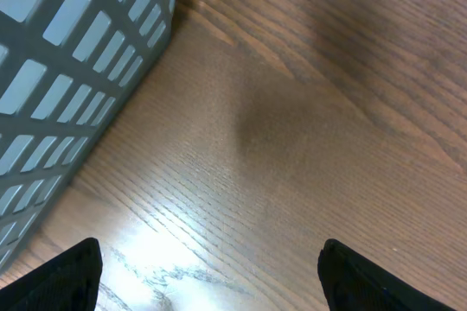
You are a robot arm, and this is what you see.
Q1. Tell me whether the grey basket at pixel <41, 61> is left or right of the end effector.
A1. left

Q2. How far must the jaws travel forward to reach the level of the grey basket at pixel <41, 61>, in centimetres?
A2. 5.4 cm

